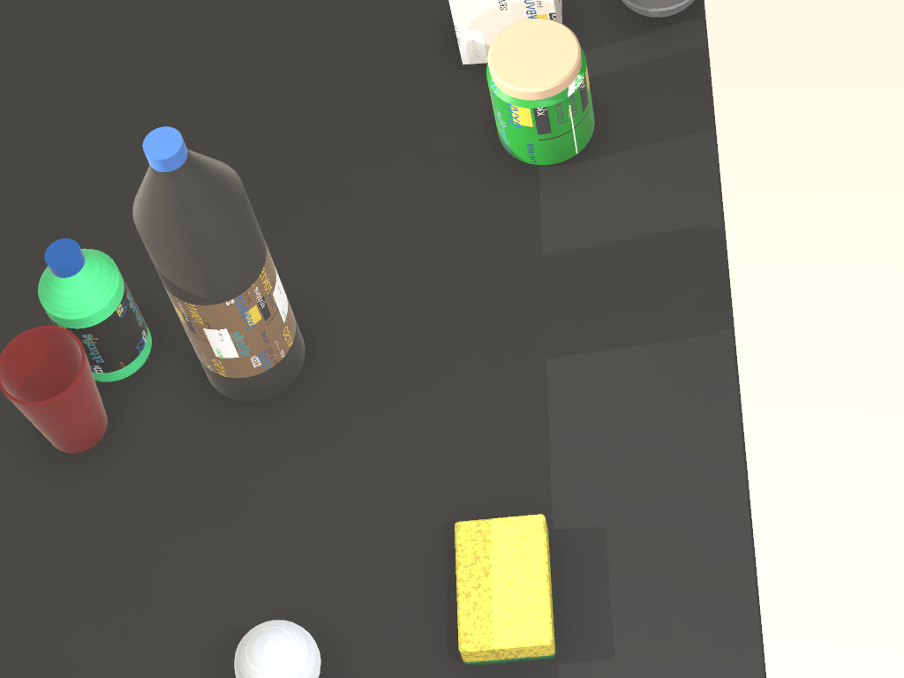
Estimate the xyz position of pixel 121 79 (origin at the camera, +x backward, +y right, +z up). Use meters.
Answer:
(-2.011, -0.312, 0.244)

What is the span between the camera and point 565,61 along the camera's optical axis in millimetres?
1810

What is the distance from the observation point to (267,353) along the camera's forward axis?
1.757 meters

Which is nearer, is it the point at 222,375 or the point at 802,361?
the point at 222,375

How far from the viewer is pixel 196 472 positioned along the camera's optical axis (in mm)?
1780

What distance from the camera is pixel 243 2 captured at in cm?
203.9

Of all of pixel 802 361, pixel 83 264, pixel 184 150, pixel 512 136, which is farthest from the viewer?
pixel 802 361

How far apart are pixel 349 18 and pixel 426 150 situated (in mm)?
178

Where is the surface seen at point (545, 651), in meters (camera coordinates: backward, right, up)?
(-1.638, 0.071, -0.240)

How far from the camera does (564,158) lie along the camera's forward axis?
188.1 centimetres

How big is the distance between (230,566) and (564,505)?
27.5 centimetres

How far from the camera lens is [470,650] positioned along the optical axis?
1.632 meters

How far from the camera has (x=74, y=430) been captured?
69.62 inches

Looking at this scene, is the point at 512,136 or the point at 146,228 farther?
the point at 512,136

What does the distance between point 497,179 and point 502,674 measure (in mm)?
467

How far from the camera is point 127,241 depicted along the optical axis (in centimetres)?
191.3

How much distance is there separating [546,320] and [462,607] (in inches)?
11.15
